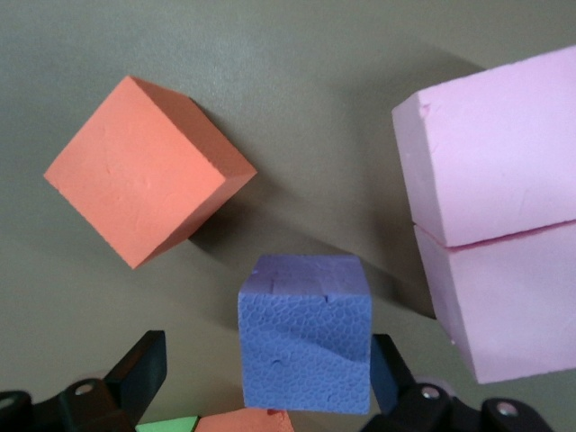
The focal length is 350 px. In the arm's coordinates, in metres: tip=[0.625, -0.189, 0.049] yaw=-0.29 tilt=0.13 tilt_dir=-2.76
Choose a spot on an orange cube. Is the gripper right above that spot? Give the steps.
Orange cube: pixel (145, 172)
Going straight down, the gripper lands at: (268, 351)
Gap right in the image ≈ -0.050 m
Gap up in the image ≈ 0.084 m
Image right, in the arm's axes = (cos(yaw), sin(yaw)) = (cos(-0.29), sin(-0.29)) = (0.958, -0.286)
Image up, in the arm's axes = (-sin(yaw), cos(yaw)) = (0.286, 0.958)
Move = gap right · image right + gap up · image up = -0.050 · (0.958, -0.286) + 0.084 · (0.286, 0.958) = (-0.024, 0.095) m
Goal = tip + move = (0.625, -0.189) + (-0.024, 0.095) = (0.601, -0.094) m
Distance to move = √((-0.024)² + 0.095²) = 0.098 m
Lined up (within 0.02 m)? 0.098 ≥ 0.02, so no
